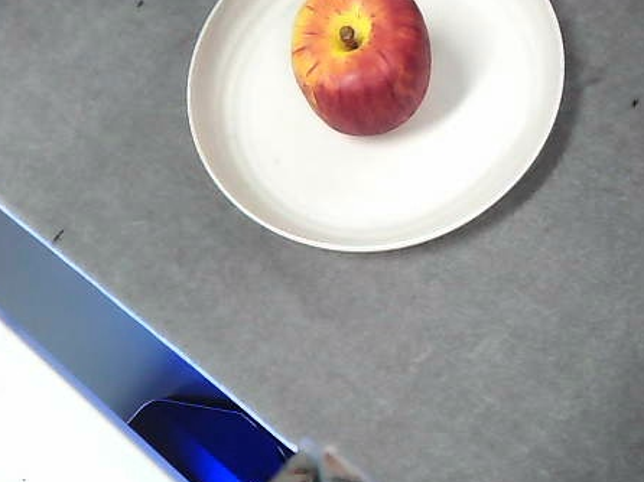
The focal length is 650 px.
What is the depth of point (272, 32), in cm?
38.3
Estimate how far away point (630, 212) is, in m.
0.333
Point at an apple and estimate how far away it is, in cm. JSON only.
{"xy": [363, 59], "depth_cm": 30.5}
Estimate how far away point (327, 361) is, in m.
0.344
